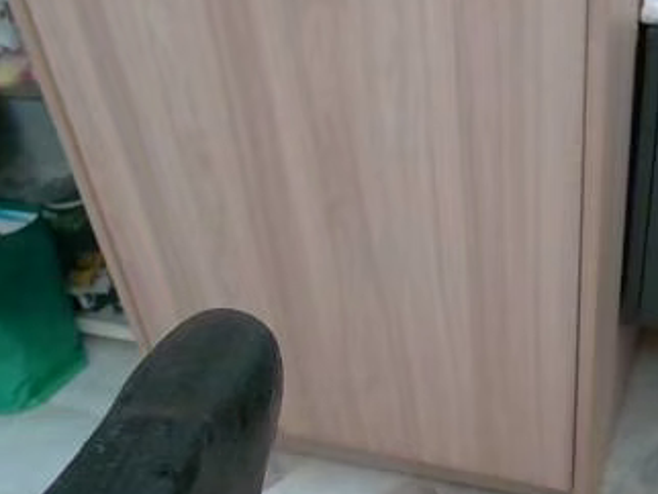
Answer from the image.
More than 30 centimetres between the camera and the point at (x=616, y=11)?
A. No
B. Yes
B.
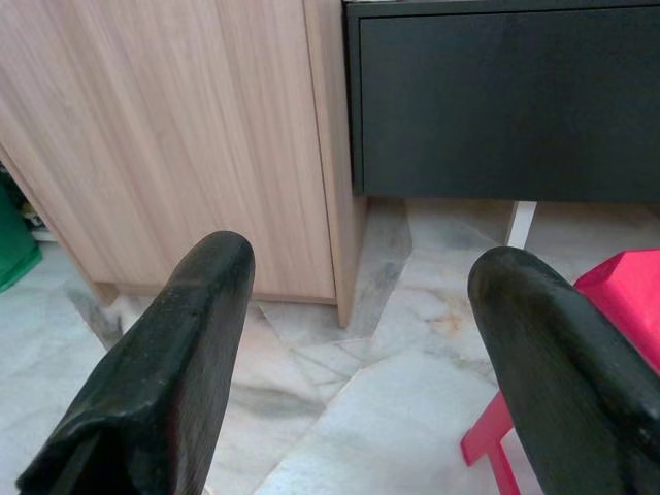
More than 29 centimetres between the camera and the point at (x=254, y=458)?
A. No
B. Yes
B.
